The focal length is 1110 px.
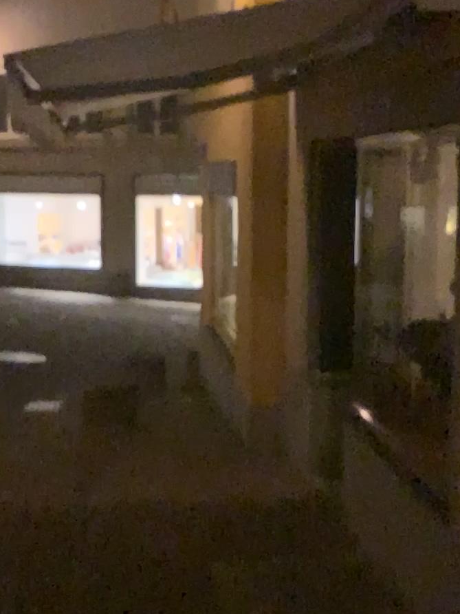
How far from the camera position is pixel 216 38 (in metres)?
4.37

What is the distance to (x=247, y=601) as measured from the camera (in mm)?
4642

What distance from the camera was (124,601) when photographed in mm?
4686

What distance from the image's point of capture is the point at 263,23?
4279mm
